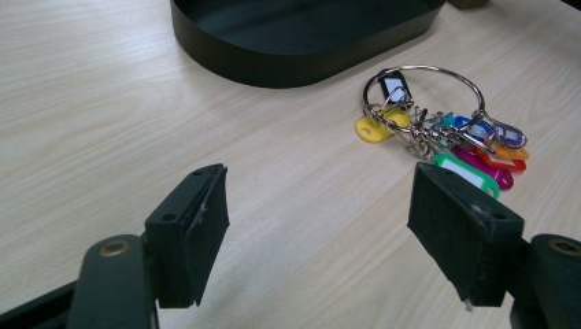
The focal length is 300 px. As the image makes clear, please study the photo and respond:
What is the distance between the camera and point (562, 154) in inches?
9.31

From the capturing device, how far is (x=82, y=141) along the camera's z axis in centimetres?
16.5

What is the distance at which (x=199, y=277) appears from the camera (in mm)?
75

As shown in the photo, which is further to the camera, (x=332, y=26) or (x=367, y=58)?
(x=332, y=26)

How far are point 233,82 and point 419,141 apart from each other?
0.14m

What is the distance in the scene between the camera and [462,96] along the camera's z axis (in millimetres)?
256

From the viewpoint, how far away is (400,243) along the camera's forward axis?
0.544 ft

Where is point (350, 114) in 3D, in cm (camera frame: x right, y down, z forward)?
(4.5, -3.6, 21.7)

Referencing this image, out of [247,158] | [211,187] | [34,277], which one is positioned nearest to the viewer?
[211,187]

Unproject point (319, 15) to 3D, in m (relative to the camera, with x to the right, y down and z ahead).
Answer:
(0.030, -0.143, 0.285)

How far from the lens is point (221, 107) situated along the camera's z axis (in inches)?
7.79

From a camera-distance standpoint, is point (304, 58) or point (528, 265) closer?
point (528, 265)

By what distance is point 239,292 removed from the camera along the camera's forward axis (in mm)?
137

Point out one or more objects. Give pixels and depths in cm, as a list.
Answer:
- keys (440,130): 19.7 cm

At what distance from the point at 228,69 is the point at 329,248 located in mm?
138

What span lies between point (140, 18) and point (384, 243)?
0.24 meters

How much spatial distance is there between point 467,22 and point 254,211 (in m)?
0.35

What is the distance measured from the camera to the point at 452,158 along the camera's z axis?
199mm
